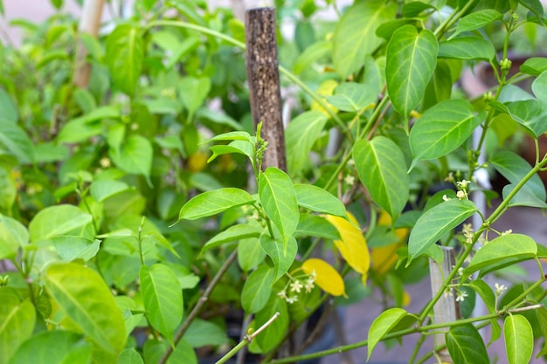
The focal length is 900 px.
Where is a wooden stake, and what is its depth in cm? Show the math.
Location: (266, 81)
Opposite edges: (257, 8), (274, 165)
Apparent size = sqrt((274 - 257)^2 + (165 - 8)^2) = 158 px
Real size ≈ 15.0 cm
Distance = focal length * real size / apparent size = 900 * 15.0 / 158 = 85.4 cm
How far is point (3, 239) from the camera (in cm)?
61.1
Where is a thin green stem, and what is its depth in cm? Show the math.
Location: (244, 48)
Opposite edges: (156, 20), (350, 133)
Apparent size = sqrt((350 - 156)^2 + (133 - 20)^2) = 225 px
Real size ≈ 23.0 cm
Distance = focal length * real size / apparent size = 900 * 23.0 / 225 = 92.0 cm
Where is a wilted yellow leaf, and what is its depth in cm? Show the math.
Location: (351, 243)
Opposite edges: (340, 217), (365, 282)
Apparent size = sqrt((365 - 340)^2 + (282 - 217)^2) = 70 px
Real size ≈ 6.6 cm
Distance = focal length * real size / apparent size = 900 * 6.6 / 70 = 84.9 cm
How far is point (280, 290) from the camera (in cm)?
85.9
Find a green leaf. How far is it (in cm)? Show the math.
Location: (410, 66)
Opposite edges: (402, 115), (415, 28)
Apparent size = sqrt((415 - 402)^2 + (115 - 28)^2) = 88 px
Real size ≈ 7.4 cm
Distance = focal length * real size / apparent size = 900 * 7.4 / 88 = 75.7 cm
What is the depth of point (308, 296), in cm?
90.2
